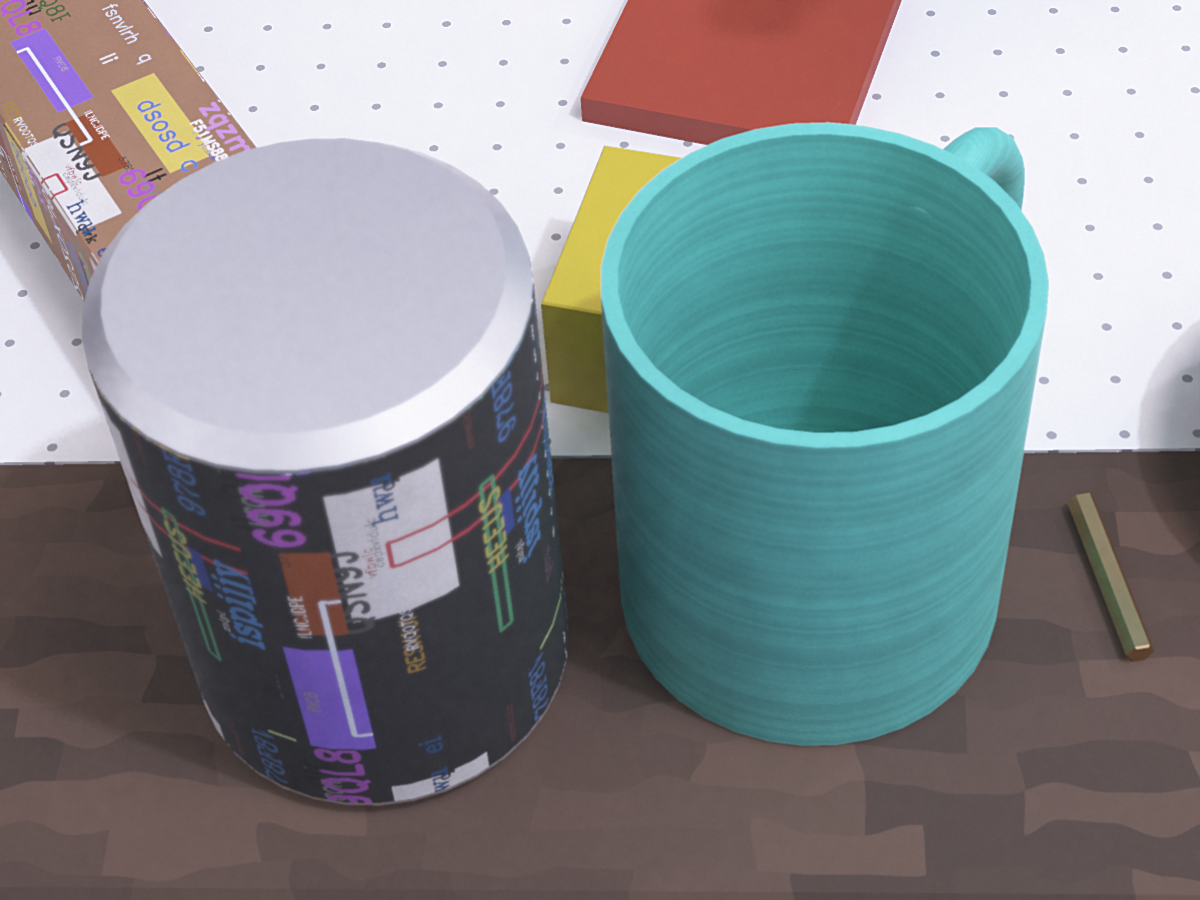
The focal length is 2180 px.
Identify whichever of the can seen at (x=341, y=460) and the mug seen at (x=820, y=337) lies farther from the camera. -> The mug
I'm trying to tell which is farther from the camera, the spot at (x=1195, y=292) or the spot at (x=959, y=823). -> The spot at (x=1195, y=292)
The spot at (x=857, y=251) — depth? -> Approx. 41.7 cm
checking depth order, the spot at (x=152, y=753) or the spot at (x=174, y=31) nearer the camera? -> The spot at (x=152, y=753)
In the actual world, the can seen at (x=341, y=460) is how far from the mug seen at (x=820, y=337)? -> Approx. 13.6 cm
What depth does the camera see the spot at (x=1034, y=317) at? -> Approx. 36.5 cm
Depth estimate for the spot at (x=544, y=405), please. -> Approx. 37.8 cm
